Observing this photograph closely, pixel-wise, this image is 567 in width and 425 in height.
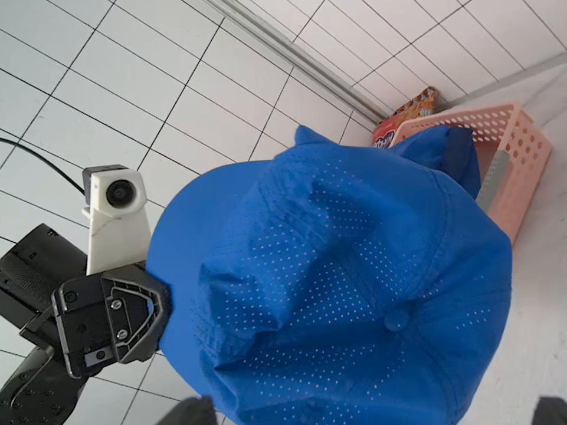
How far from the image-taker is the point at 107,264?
1.092 ft

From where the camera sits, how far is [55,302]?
31.9 centimetres

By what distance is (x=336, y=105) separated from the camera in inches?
36.49

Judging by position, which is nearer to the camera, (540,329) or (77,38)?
(540,329)

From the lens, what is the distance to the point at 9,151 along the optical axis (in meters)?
0.756

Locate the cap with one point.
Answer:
[336, 267]

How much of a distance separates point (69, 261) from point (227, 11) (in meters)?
0.637

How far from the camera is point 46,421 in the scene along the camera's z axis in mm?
363

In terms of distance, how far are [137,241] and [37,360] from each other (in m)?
0.117

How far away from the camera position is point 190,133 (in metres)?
0.834

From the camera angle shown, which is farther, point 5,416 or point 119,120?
point 119,120

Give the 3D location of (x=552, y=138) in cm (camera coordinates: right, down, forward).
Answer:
(34.5, -8.9, 44.4)

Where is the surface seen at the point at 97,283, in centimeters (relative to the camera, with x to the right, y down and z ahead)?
(-12.8, 4.7, 32.6)

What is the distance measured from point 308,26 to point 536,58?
0.437 m

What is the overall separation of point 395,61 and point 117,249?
61.1 centimetres

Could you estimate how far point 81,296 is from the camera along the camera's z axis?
0.322 meters

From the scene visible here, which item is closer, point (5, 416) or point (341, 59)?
point (5, 416)

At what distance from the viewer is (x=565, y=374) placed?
324 millimetres
